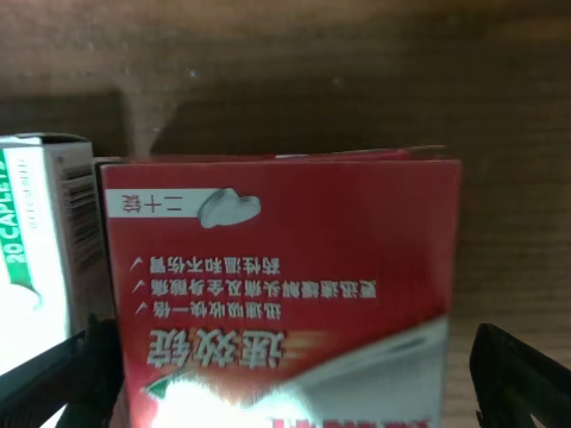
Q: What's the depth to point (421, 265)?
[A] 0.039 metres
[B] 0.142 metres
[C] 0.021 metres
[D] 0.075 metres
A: [D] 0.075 metres
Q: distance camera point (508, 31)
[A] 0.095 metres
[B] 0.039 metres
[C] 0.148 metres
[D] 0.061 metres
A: [A] 0.095 metres
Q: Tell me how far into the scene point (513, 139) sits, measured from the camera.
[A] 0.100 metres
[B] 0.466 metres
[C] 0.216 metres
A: [A] 0.100 metres
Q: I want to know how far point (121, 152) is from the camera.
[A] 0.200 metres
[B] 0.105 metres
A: [B] 0.105 metres
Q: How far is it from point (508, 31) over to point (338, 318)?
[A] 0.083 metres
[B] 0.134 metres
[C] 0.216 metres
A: [A] 0.083 metres
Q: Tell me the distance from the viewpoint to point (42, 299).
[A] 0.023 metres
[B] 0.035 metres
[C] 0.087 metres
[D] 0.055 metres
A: [C] 0.087 metres
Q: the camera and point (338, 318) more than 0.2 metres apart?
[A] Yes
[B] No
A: [B] No
